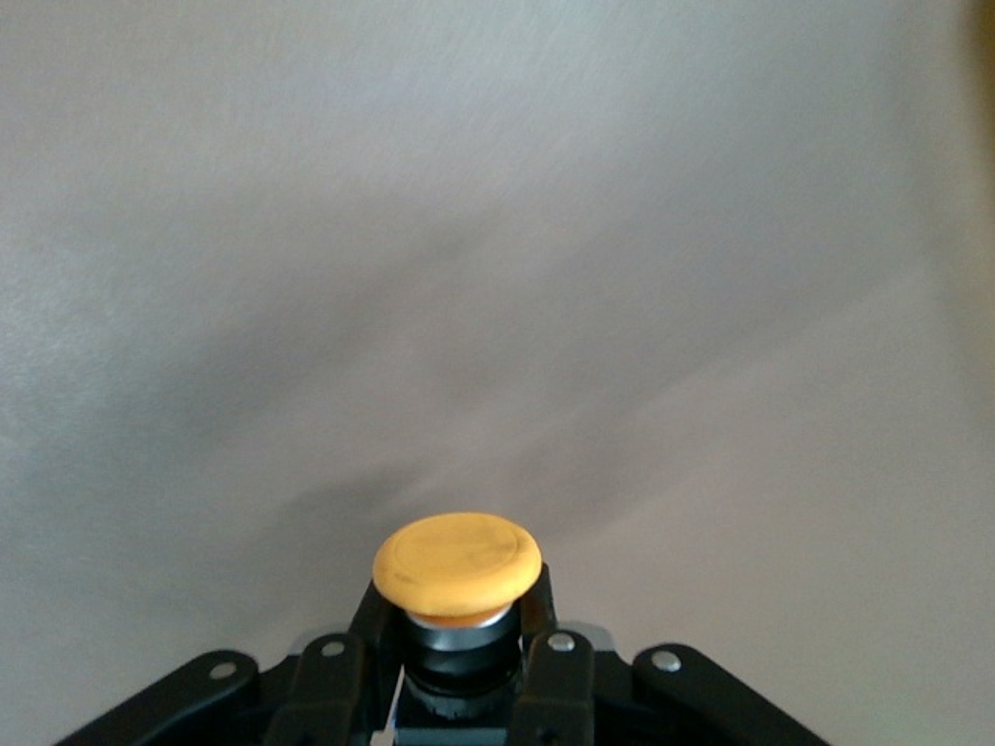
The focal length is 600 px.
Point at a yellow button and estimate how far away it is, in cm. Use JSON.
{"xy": [451, 568], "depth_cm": 13.6}
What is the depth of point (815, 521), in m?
0.272
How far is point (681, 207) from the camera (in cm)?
21.0
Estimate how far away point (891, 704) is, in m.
0.327
